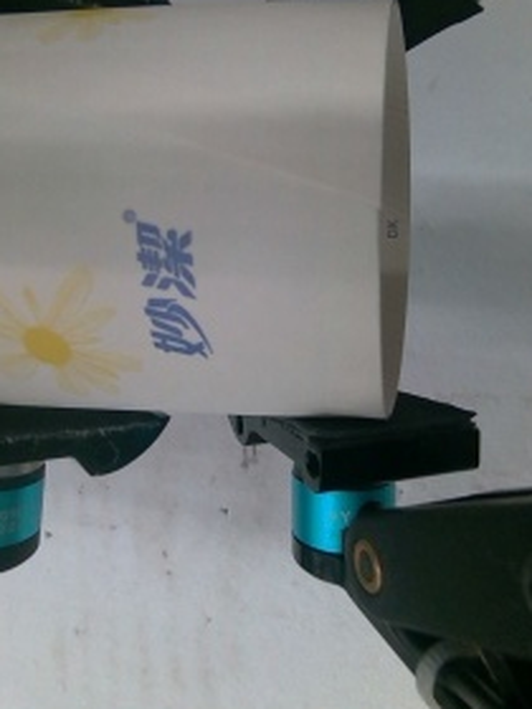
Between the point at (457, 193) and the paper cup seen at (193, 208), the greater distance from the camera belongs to the point at (457, 193).
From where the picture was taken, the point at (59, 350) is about 5.5cm away.
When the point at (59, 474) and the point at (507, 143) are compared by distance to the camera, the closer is the point at (507, 143).
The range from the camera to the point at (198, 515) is 19.3cm.
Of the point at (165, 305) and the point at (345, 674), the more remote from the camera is the point at (345, 674).
